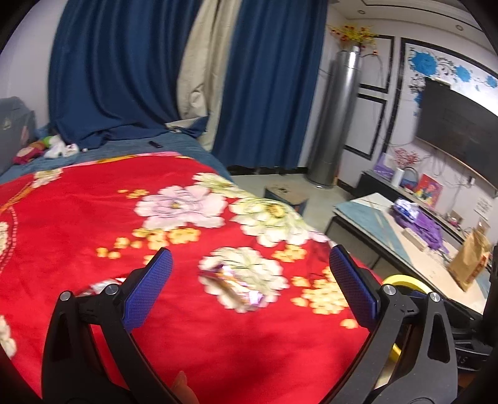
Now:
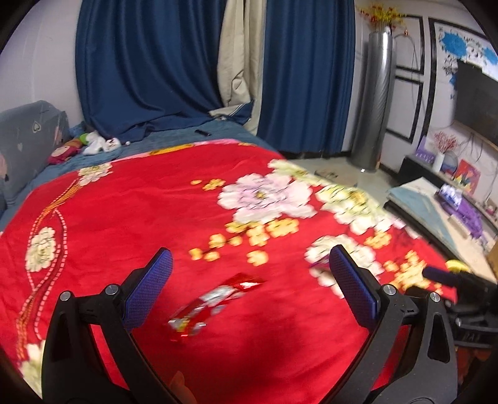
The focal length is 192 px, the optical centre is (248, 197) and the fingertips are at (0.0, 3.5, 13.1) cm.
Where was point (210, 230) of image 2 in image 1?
[120, 233]
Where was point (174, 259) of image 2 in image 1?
[83, 254]
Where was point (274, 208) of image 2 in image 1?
[183, 217]
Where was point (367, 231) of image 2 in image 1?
[278, 244]
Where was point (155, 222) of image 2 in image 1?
[80, 224]
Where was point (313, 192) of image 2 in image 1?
[228, 204]
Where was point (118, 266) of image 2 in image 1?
[47, 257]
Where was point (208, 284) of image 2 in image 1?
[104, 278]
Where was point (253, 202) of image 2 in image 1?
[166, 212]
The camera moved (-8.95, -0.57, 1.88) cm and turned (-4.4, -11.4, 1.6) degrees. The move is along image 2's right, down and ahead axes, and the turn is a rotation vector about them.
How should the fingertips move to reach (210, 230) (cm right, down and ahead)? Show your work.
Same point in image 1: (120, 233)
Lens distortion: too large to triangulate
Estimated depth ~ 25.6 cm
Right of the camera = (x - centre x) * depth / focal length = (210 - 248) * 25.6 / 192 = -5.1 cm
Down from the camera = (y - centre y) * depth / focal length = (230 - 197) * 25.6 / 192 = 4.4 cm
Offset = (right, down, depth) - fingertips = (-5.1, 4.4, 25.6) - (0.0, 3.5, 13.1) = (-5.1, 0.9, 12.5) cm
Is that point where the fingertips would close? no
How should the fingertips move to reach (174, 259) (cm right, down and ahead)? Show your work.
Same point in image 1: (83, 254)
Lens distortion: too large to triangulate
Estimated depth ~ 19.5 cm
Right of the camera ~ -8.2 cm
Down from the camera ~ 6.8 cm
Offset = (right, down, depth) - fingertips = (-8.2, 6.8, 19.5) - (0.0, 3.5, 13.1) = (-8.2, 3.3, 6.4) cm
Is that point where the fingertips would close? no
